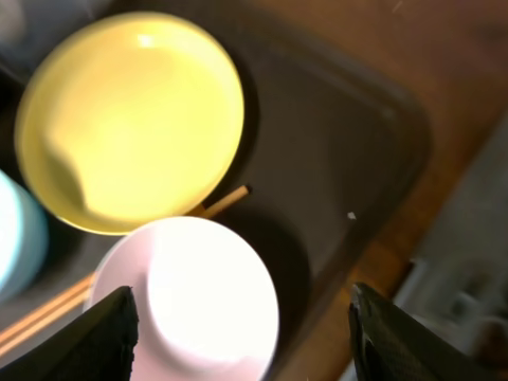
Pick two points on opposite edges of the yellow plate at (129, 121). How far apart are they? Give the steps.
True size: about 18.3 cm
Edges: (18, 158), (239, 84)
Size in the image = sqrt((239 - 18)^2 + (158 - 84)^2) = 233 px
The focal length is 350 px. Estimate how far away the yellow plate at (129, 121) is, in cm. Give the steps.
Distance from the camera = focal length * true size / size in the image = 350 * 18.3 / 233 = 27.5 cm
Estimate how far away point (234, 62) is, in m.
0.286
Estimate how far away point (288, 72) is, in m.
0.278
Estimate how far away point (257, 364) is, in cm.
19.6
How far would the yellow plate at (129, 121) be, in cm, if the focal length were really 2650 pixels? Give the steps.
Distance from the camera = focal length * true size / size in the image = 2650 * 18.3 / 233 = 208.1 cm
